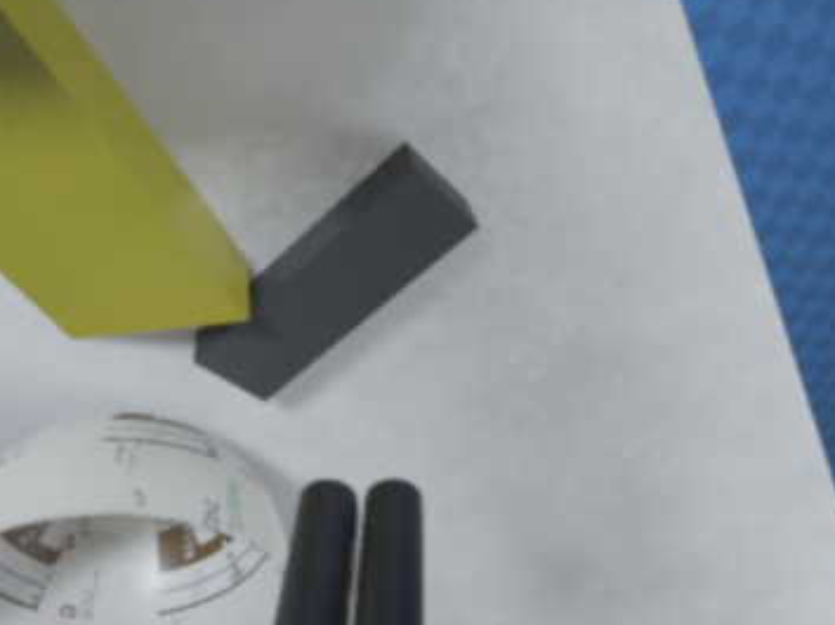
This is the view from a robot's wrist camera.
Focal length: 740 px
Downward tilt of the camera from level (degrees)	49
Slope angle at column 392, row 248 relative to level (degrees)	0
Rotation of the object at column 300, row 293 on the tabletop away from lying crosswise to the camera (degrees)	41
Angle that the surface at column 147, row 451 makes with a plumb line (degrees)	14
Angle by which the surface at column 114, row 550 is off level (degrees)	49
